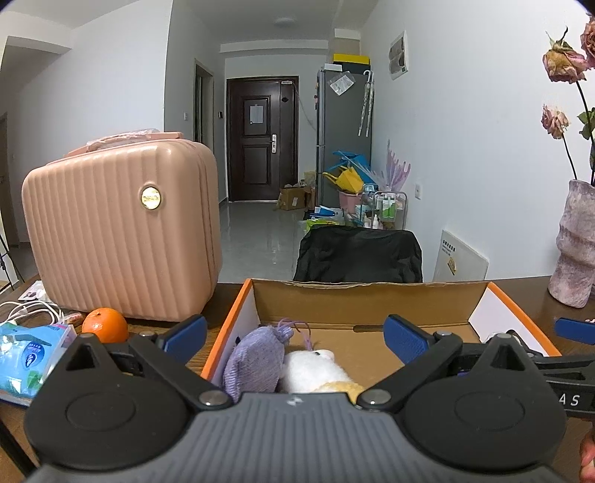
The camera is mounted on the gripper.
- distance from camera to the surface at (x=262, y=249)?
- About 267 centimetres.
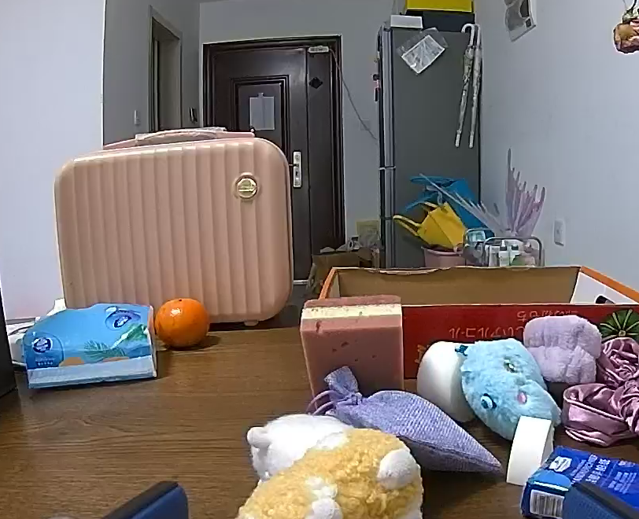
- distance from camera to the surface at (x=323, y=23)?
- About 474 centimetres.
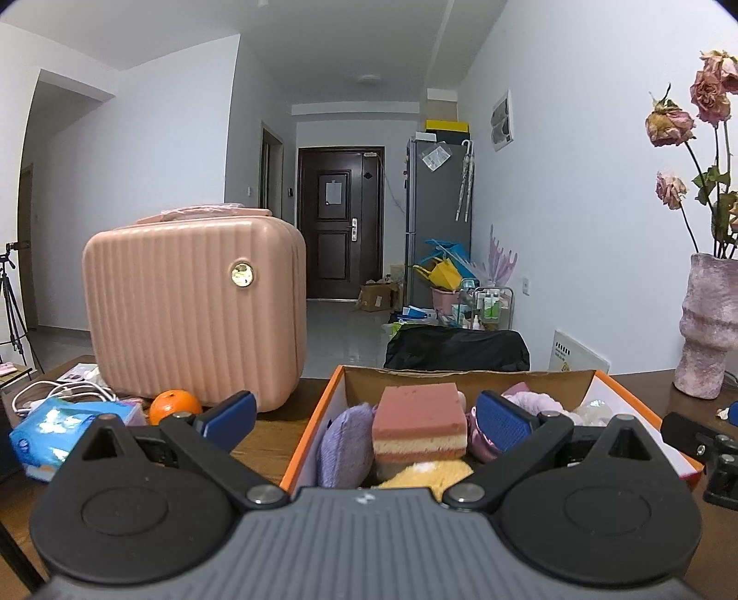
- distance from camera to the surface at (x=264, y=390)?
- About 37 centimetres.
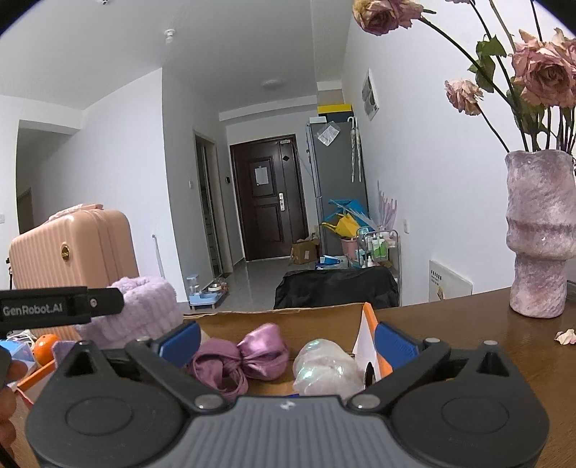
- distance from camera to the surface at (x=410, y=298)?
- About 159 centimetres.
